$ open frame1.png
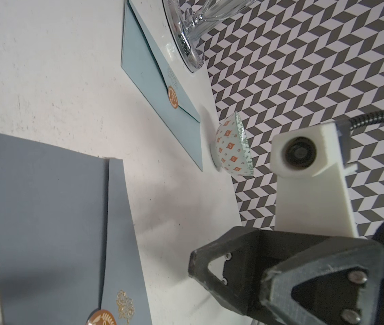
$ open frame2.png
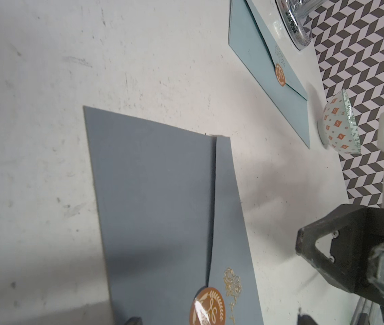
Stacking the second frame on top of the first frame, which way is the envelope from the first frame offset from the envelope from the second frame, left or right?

left

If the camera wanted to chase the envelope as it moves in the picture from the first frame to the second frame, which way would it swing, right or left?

right

